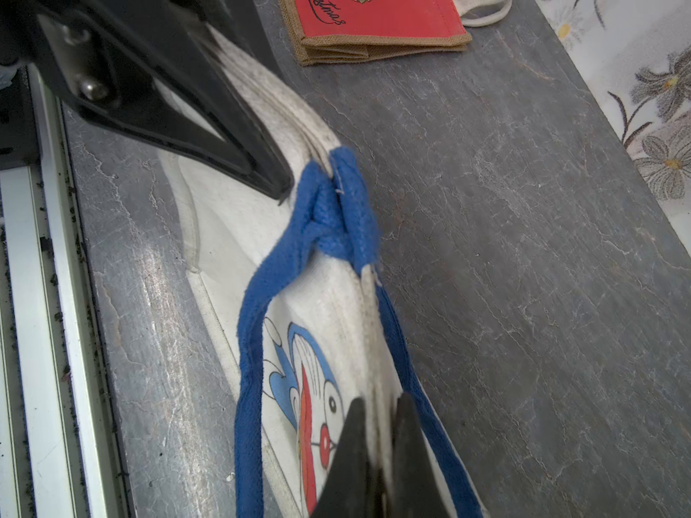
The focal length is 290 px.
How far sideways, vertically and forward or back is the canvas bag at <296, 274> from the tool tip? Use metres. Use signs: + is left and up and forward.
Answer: 0.029, 0.036, 0.025
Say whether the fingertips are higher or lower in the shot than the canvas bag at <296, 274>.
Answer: lower
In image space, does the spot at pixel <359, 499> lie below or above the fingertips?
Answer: below
